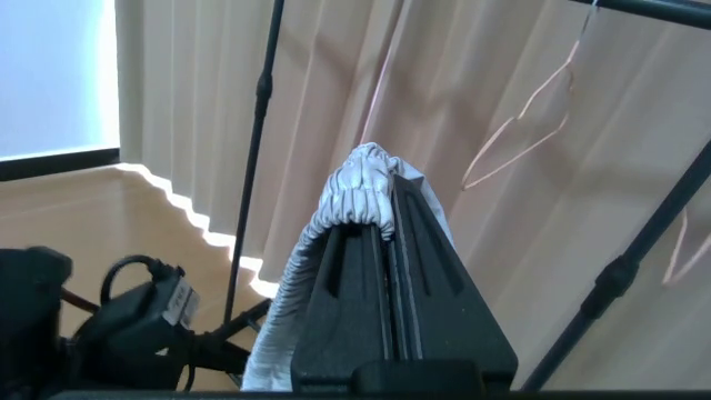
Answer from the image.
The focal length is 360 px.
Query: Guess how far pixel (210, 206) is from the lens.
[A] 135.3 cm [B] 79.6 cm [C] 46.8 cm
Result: A
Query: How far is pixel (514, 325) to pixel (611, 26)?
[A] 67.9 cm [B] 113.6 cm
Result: A
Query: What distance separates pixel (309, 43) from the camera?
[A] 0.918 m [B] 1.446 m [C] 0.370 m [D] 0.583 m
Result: A
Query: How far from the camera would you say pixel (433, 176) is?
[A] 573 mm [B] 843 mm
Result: B
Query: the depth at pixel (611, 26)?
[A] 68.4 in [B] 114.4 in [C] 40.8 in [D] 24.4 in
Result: D
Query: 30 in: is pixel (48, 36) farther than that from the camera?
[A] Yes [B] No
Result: A
